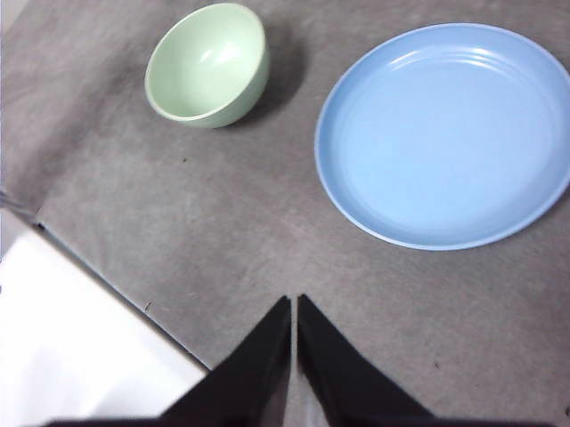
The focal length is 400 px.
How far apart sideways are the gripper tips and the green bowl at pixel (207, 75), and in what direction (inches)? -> Left by 3.9 in.
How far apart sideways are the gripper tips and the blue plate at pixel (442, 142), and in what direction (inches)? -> Right by 5.0 in.
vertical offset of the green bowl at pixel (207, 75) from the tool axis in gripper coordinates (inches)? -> Up by 2.0 in.
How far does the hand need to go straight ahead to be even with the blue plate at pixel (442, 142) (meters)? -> 0.237 m.
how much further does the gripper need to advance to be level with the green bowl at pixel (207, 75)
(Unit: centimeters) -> 38.7 cm.
